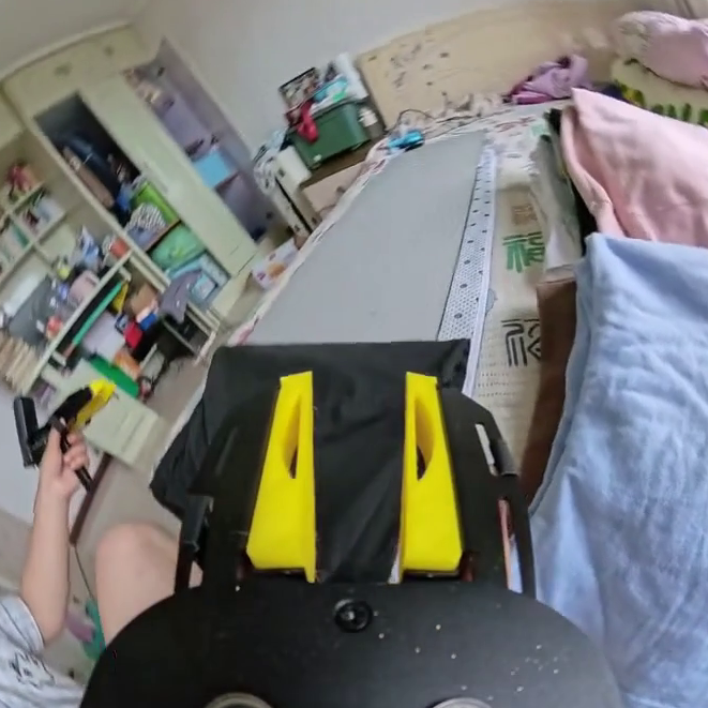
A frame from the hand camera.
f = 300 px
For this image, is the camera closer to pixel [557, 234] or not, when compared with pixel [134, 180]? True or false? true
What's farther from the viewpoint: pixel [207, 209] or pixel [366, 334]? pixel [207, 209]
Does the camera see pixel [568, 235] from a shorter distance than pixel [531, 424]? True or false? false
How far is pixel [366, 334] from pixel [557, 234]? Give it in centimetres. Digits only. 31.9
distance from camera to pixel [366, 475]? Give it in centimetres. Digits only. 28.3
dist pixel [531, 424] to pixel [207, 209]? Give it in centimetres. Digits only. 270.1
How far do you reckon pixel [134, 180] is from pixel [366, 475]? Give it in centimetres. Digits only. 273.8
